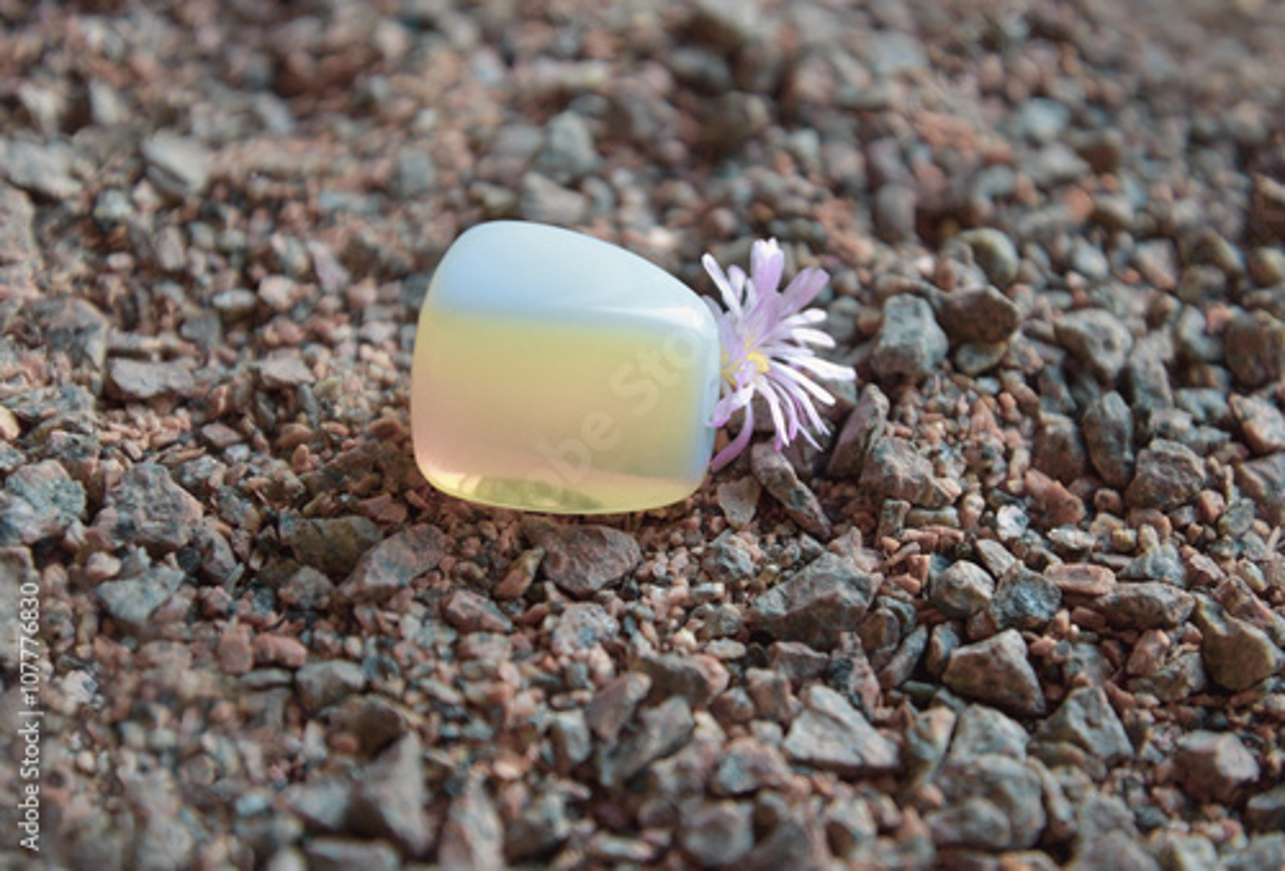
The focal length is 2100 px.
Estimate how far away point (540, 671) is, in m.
0.14
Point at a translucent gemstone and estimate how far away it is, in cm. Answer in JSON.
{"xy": [561, 376], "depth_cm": 14.4}
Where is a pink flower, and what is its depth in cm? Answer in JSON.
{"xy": [769, 348], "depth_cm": 15.7}
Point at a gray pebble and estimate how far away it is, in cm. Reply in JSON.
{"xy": [998, 674], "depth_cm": 14.3}
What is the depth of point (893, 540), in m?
0.15
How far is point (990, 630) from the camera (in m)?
0.15
